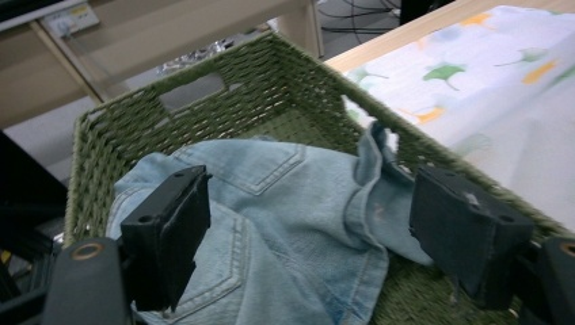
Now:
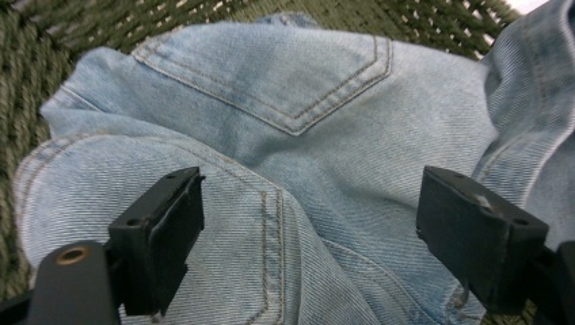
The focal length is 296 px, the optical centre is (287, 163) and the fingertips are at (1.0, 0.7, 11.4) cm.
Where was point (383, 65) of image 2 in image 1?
[299, 156]
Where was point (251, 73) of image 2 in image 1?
[234, 162]
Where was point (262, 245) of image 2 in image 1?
[232, 246]
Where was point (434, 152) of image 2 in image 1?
[328, 197]
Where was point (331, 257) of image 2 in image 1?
[276, 260]
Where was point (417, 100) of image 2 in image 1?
[317, 172]
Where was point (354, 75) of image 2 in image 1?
[286, 161]
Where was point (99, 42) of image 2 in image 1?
[145, 155]
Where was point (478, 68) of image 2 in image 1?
[349, 157]
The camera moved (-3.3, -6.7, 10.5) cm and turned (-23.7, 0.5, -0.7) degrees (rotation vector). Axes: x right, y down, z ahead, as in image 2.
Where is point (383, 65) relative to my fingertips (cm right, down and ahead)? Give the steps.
Match in image 1: (299, 156)
Lens distortion: small
With the camera's turn undone = (299, 156) rotated by (23.7, -0.5, 0.7) degrees = (298, 25)
Shift in x = 298 − 383 = -85 px
Pixels from centre = 298 − 287 = 11 px
Depth = (focal length × move right − pixels from centre × move ahead) / shift = (296 × (-3.3) − 11 × 10.5) / (-85) = (-976.8 − 115.5) / (-85) = -1092.3 / (-85) = 12.9 cm
Right of the camera = (x − centre x) × depth / focal length = (383 − 287) × 12.9 / 296 = 4.2 cm
Down from the camera = (y − centre y) × depth / focal length = (65 − 163) × 12.9 / 296 = -4.3 cm
Offset = (right, down, depth) − fingertips = (4.2, -4.3, 12.9) − (1.0, 0.7, 11.4) = (3.2, -5.0, 1.5) cm
If I closed now, would that point be between the fingertips? no
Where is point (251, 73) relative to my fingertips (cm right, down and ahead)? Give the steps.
Match in image 1: (234, 162)
Lens distortion: small
With the camera's turn undone = (234, 162) rotated by (23.7, -0.5, 0.7) degrees = (227, 31)
Shift in y = 31 − 73 = -42 px
Pixels from centre = 31 − 163 = -132 px
Depth = (focal length × move down − pixels from centre × move ahead) / shift = (296 × (-6.7) − (-132) × 10.5) / (-42) = (-1983.2 − (-1386)) / (-42) = -597.2 / (-42) = 14.2 cm
Right of the camera = (x − centre x) × depth / focal length = (251 − 287) × 14.2 / 296 = -1.7 cm
Down from the camera = (y − centre y) × depth / focal length = (73 − 163) × 14.2 / 296 = -4.3 cm
Offset = (right, down, depth) − fingertips = (-1.7, -4.3, 14.2) − (1.0, 0.7, 11.4) = (-2.7, -5.0, 2.8) cm
If I closed now, would that point be between the fingertips? no
